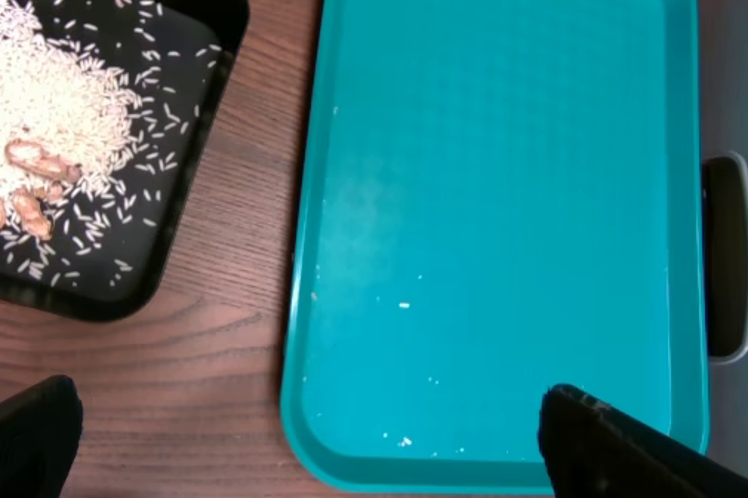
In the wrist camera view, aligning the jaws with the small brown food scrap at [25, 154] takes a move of 140 mm left and 3 mm up.
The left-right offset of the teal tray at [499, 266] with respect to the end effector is 122 mm right.
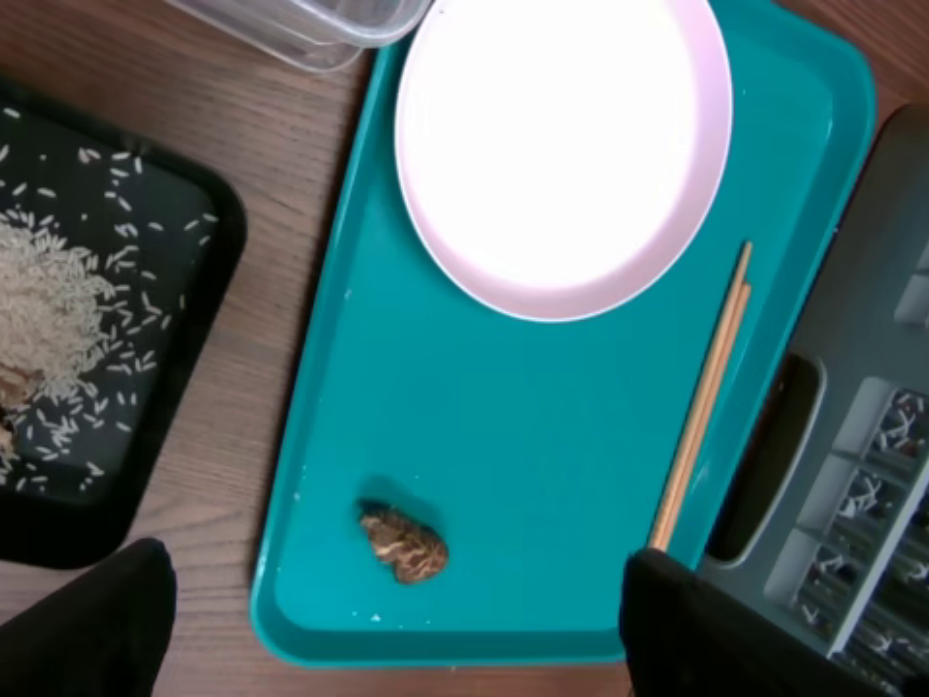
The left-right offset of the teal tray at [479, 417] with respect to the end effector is 45 mm right.
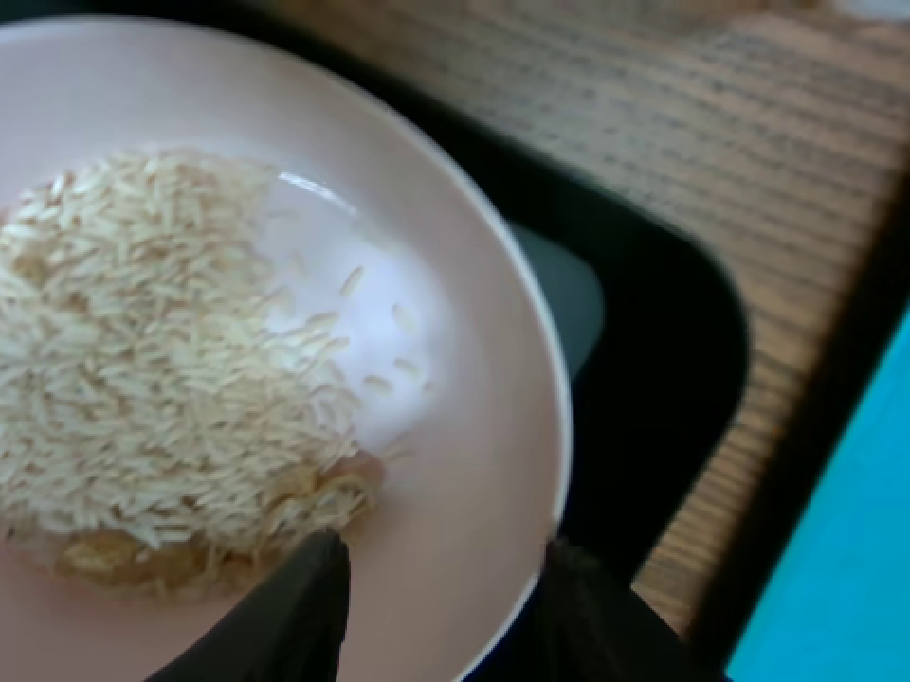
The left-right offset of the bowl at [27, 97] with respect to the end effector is 69 mm left.
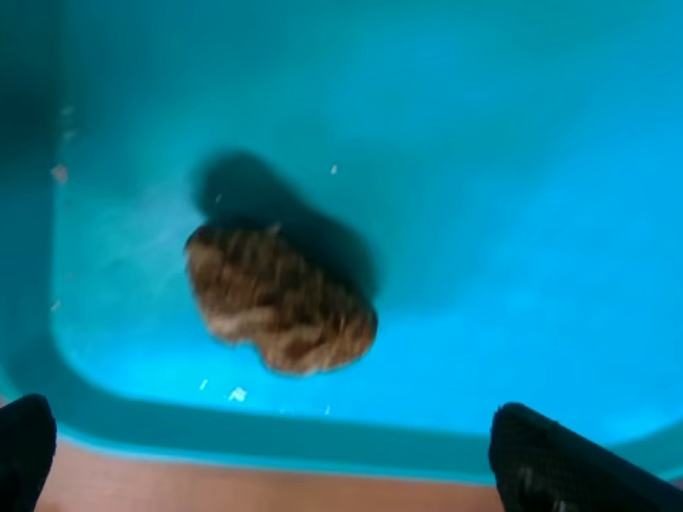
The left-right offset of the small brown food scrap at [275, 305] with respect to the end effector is 1 mm right.
